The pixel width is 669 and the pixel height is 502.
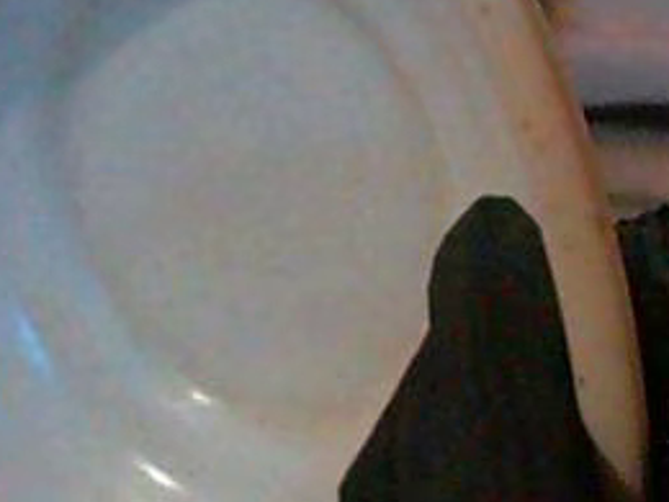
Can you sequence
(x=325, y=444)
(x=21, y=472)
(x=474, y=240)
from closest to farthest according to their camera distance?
(x=474, y=240) → (x=325, y=444) → (x=21, y=472)

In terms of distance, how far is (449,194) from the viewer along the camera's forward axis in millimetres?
114

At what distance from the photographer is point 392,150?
0.119m

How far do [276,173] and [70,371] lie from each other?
0.197ft

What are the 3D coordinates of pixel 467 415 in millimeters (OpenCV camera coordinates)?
(8, 10, 64)

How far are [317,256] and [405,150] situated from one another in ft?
0.078

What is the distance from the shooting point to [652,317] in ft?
0.233

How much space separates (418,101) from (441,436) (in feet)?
0.183

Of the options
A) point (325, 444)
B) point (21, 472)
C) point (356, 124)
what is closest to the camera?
point (356, 124)

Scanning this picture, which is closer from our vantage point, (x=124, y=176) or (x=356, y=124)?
(x=356, y=124)

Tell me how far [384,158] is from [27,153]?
0.069m

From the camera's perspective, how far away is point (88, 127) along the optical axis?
0.513ft

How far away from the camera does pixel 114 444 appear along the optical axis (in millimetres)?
172

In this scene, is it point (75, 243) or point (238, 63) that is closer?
point (238, 63)

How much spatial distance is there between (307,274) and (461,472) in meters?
0.078

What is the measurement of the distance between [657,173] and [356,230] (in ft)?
0.814

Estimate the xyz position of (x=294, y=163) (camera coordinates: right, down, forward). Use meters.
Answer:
(-0.005, -0.011, 0.131)

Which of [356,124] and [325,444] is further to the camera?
[325,444]

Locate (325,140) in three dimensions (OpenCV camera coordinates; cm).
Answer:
(-0.1, -1.3, 12.6)

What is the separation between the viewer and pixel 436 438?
64mm

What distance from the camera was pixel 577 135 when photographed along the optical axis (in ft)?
0.209

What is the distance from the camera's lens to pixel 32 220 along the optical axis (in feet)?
0.555

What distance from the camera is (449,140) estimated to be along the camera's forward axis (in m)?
0.109
